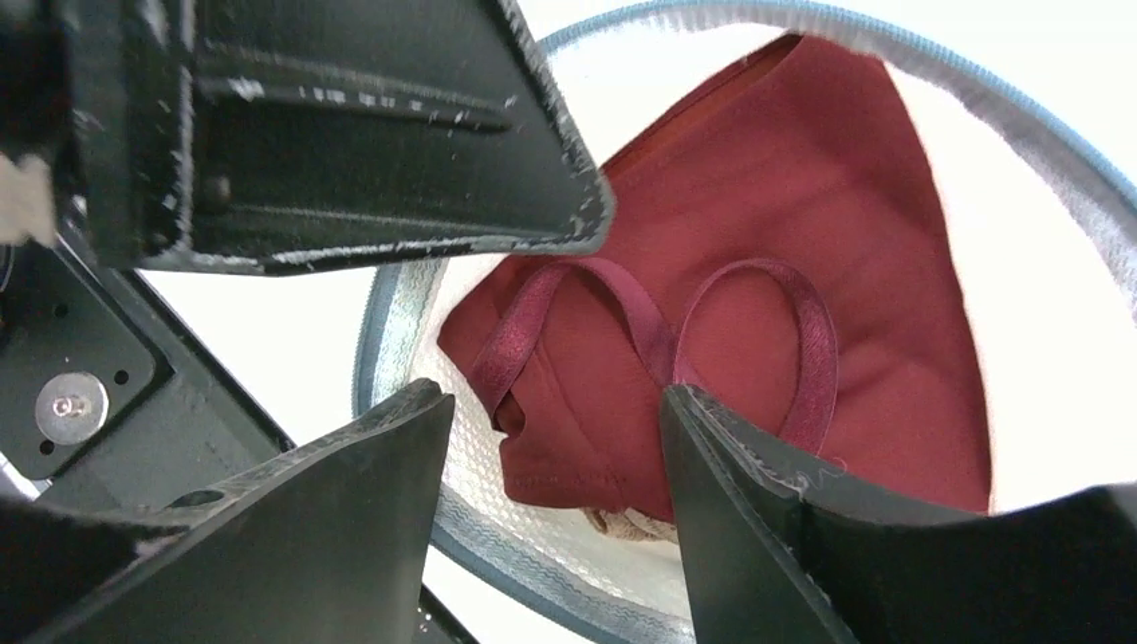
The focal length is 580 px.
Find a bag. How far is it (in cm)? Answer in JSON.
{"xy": [771, 181], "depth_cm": 19.4}
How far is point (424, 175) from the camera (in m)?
0.10
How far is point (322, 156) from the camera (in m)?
0.09
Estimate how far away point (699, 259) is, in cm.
18.9
